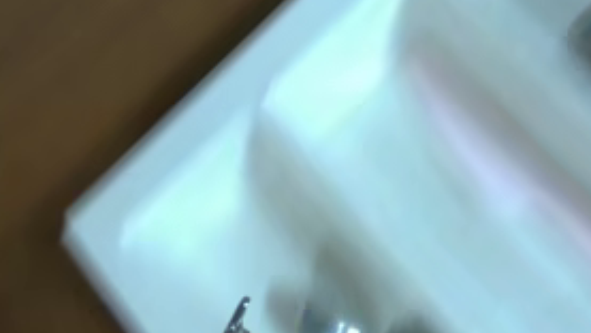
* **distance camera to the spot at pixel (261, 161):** 28.9 cm.
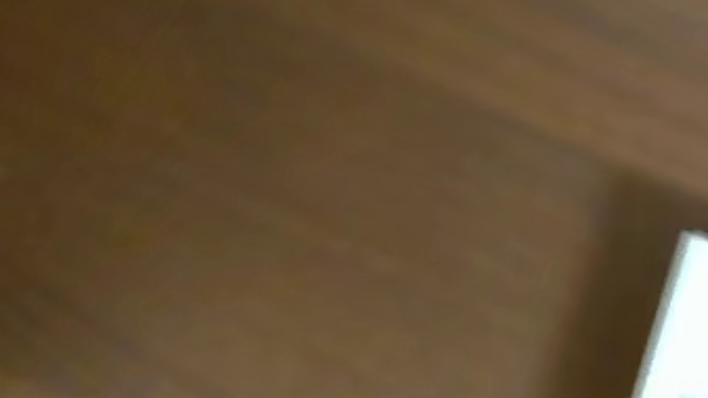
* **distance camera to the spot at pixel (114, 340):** 39.4 cm.
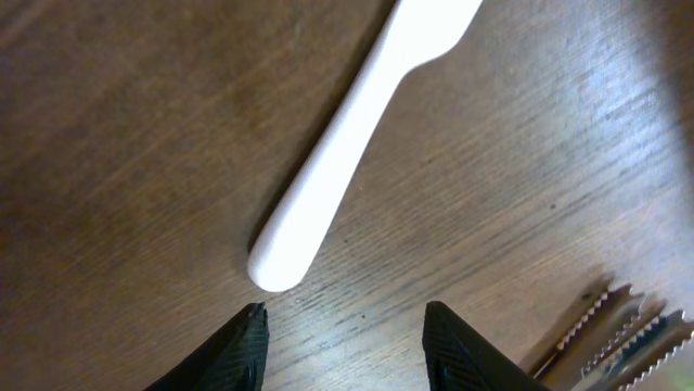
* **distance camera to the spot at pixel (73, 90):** 10.4 cm.
